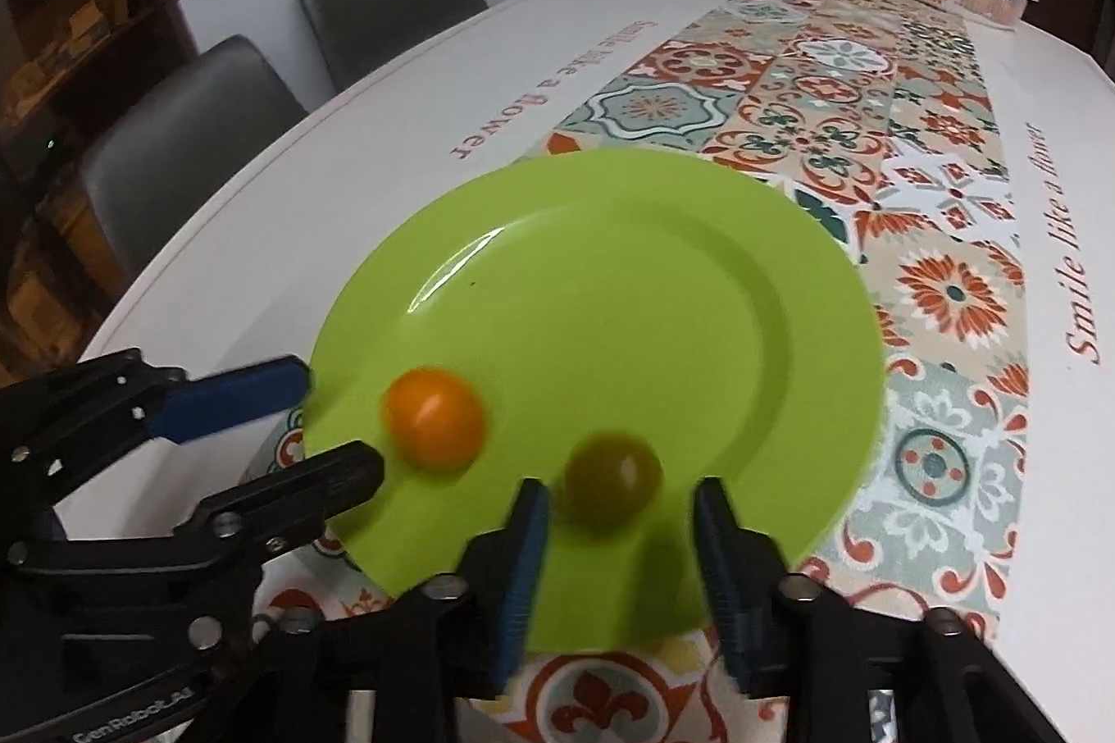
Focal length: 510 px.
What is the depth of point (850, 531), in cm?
14.5
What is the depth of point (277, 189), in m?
0.315
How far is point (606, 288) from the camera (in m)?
0.206
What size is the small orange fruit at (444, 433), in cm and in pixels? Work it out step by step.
Physical size ≈ 3.6 cm
Edge pixels: (407, 372), (465, 467)
Size in the image = √((465 − 407)² + (467 − 372)²) = 111 px
